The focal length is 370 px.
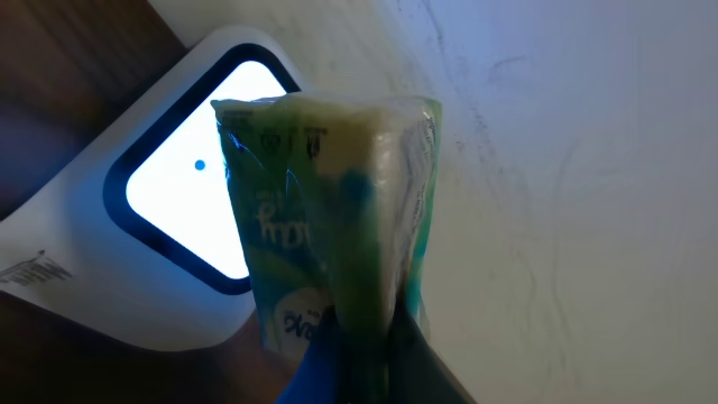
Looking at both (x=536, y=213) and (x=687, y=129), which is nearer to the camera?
(x=687, y=129)

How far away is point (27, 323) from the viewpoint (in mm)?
140

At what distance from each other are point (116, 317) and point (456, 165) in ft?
0.635

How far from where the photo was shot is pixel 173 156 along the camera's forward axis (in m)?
0.125

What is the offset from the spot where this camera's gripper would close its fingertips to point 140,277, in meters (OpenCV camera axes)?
(-0.074, -0.008, 0.030)

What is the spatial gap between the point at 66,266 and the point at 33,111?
0.267 feet

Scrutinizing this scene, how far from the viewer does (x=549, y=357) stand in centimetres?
38.7

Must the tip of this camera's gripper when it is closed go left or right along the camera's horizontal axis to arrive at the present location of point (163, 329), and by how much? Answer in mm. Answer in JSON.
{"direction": "left", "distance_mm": 74}

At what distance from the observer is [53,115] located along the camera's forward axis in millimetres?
156

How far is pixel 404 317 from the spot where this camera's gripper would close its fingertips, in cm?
1.8

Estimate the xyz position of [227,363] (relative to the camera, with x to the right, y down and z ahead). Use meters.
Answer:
(-0.075, 0.095, 0.212)

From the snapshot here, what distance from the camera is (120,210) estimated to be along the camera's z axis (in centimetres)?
11.5

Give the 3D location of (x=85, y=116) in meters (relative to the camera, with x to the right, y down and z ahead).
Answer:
(-0.125, -0.039, 0.167)

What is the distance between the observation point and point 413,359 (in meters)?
0.066

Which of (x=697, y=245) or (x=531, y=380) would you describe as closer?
(x=697, y=245)

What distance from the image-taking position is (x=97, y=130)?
6.69 inches

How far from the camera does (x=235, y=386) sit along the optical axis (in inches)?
8.47

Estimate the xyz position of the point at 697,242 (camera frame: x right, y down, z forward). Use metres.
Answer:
(0.223, 0.028, 0.235)

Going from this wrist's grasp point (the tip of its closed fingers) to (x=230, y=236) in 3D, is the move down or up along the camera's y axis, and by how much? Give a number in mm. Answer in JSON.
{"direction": "up", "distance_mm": 21}

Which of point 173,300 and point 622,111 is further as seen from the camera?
point 622,111

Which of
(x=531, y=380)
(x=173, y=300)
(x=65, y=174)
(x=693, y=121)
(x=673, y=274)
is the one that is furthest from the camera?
(x=531, y=380)

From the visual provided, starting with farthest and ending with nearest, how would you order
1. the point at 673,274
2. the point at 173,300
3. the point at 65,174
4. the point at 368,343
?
1. the point at 673,274
2. the point at 173,300
3. the point at 65,174
4. the point at 368,343

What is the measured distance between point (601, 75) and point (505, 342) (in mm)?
302

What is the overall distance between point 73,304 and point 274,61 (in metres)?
0.118

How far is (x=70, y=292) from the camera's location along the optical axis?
0.123 metres

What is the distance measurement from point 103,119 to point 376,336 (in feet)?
0.563

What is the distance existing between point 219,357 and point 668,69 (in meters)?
0.272
